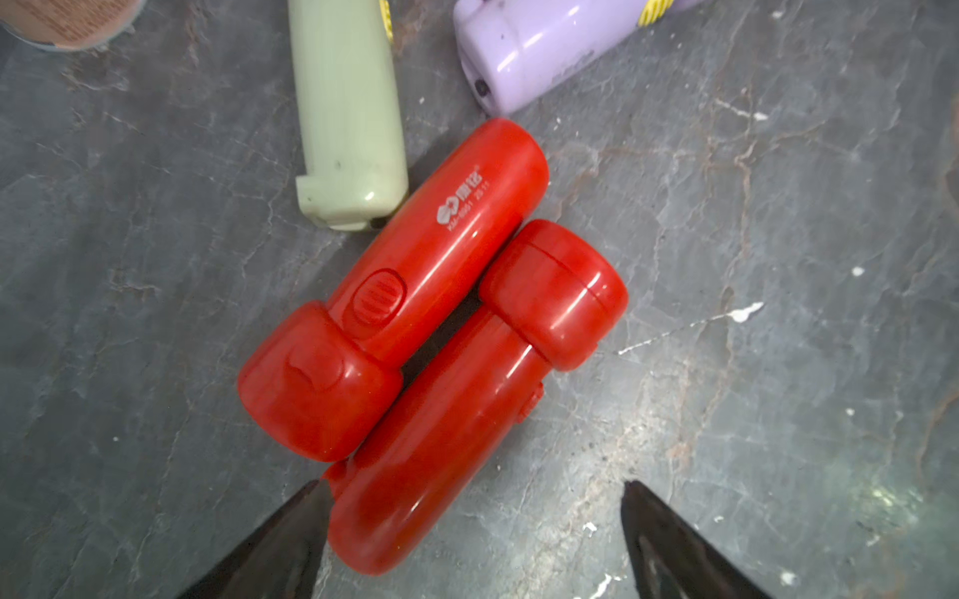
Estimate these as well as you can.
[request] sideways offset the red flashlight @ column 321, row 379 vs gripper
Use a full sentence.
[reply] The side offset from the fingertips to the red flashlight @ column 321, row 379 works out to 0.05 meters to the left.
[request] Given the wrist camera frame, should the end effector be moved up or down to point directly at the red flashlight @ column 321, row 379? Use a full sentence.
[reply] In the camera picture, the vertical way to aim at the red flashlight @ column 321, row 379 is up.
